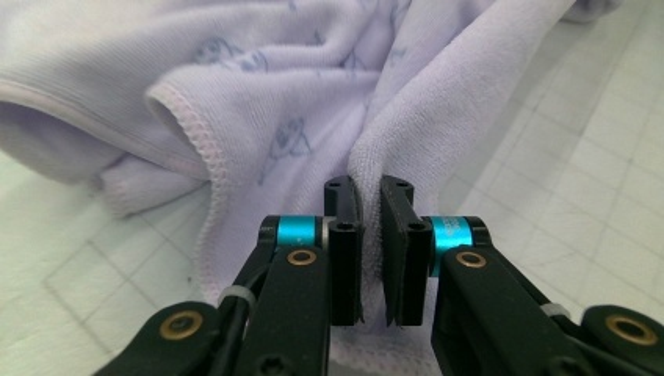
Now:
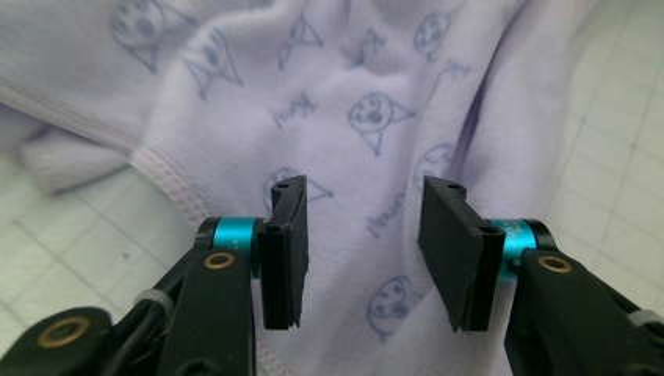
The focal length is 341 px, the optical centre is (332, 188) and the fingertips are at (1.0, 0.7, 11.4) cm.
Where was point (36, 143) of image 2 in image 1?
[115, 171]
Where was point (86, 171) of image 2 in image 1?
[155, 197]
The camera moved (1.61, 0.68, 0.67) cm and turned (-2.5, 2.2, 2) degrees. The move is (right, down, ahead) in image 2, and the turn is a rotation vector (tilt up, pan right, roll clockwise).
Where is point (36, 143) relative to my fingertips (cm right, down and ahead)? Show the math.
Match in image 1: (115, 171)
Lens distortion: small
With the camera's turn undone = (115, 171) rotated by (2.5, -2.2, -2) degrees = (95, 163)
Disparity in x = 95 − 36 = 59 px
Pixels from centre = 95 − 332 = -237 px
Depth = (focal length × move right − pixels from centre × move ahead) / disparity = (341 × 1.61 − (-237) × 0.67) / 59 = (549.01 − (-158.79)) / 59 = 707.8 / 59 = 12.0 cm
Right of the camera = (x − centre x) × depth / focal length = (36 − 332) × 12.0 / 341 = -10.4 cm
Down from the camera = (y − centre y) × depth / focal length = (143 − 188) × 12.0 / 341 = -1.6 cm
Offset = (right, down, depth) − fingertips = (-10.4, -1.6, 12.0) − (1.0, 0.7, 11.4) = (-11.4, -2.3, 0.6) cm
If I closed now, would that point be between the fingertips? no
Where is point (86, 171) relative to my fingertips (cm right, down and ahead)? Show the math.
Match in image 1: (155, 197)
Lens distortion: small
With the camera's turn undone = (155, 197) rotated by (2.5, -2.2, -2) degrees = (138, 189)
Disparity in x = 138 − 86 = 52 px
Pixels from centre = 138 − 332 = -194 px
Depth = (focal length × move right − pixels from centre × move ahead) / disparity = (341 × 1.61 − (-194) × 0.67) / 52 = (549.01 − (-129.98)) / 52 = 678.99 / 52 = 13.1 cm
Right of the camera = (x − centre x) × depth / focal length = (86 − 332) × 13.1 / 341 = -9.5 cm
Down from the camera = (y − centre y) × depth / focal length = (171 − 188) × 13.1 / 341 = -0.7 cm
Offset = (right, down, depth) − fingertips = (-9.5, -0.7, 13.1) − (1.0, 0.7, 11.4) = (-10.5, -1.4, 1.7) cm
If I closed now, would that point be between the fingertips? no
